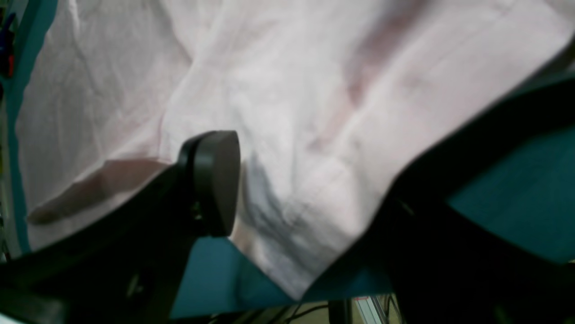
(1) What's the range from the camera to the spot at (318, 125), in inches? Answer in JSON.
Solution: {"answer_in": 4.7}
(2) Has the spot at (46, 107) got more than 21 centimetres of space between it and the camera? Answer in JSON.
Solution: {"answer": true}
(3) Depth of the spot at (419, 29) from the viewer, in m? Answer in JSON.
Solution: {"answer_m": 0.096}
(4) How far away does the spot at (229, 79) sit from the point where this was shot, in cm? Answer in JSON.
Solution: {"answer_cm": 15.1}
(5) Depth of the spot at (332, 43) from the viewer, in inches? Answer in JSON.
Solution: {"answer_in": 4.6}
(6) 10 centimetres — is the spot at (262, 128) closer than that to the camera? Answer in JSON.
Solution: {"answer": false}
